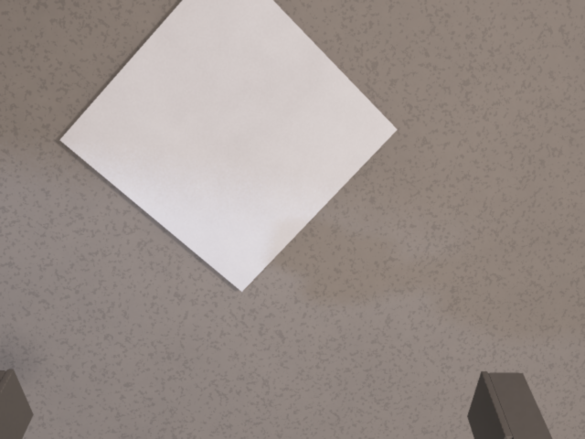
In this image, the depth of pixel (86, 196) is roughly 21.2 centimetres.
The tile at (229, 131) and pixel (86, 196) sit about 6.4 centimetres from each other.
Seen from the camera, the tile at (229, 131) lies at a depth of 21.0 centimetres.
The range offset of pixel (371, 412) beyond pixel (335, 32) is 4.4 centimetres.
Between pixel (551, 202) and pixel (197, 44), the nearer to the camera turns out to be pixel (197, 44).
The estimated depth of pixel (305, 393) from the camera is 24.5 centimetres.
